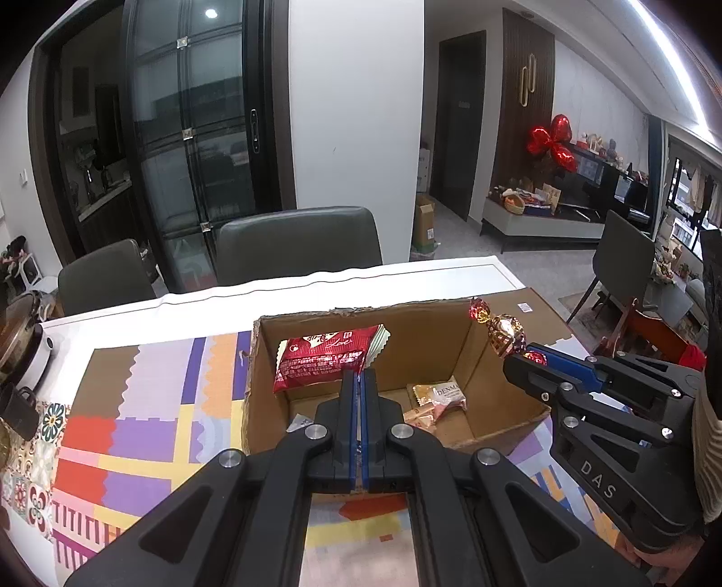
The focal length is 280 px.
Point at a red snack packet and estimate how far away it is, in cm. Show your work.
Pixel: (325, 361)
Endpoints: (276, 366), (385, 345)
Size in pixels = √((385 - 276)² + (366 - 345)²) = 111 px
Physical size ≈ 5.6 cm
Depth = focal length · physical size / size in pixels = 280 · 5.6 / 111 = 14.1 cm
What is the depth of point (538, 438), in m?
0.291
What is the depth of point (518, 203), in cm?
191.0
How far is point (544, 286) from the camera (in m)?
1.826
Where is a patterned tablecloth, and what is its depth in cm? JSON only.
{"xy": [135, 406], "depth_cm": 31.5}
